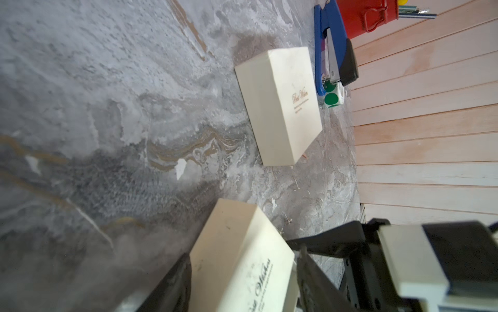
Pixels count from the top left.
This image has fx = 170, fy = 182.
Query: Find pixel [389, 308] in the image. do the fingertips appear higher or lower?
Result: The fingertips are higher in the image.
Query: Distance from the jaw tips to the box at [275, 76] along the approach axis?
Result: About 3.5 in, forward only.
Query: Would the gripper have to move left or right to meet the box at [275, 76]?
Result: My answer: right.
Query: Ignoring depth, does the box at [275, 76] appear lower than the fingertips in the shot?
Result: No.
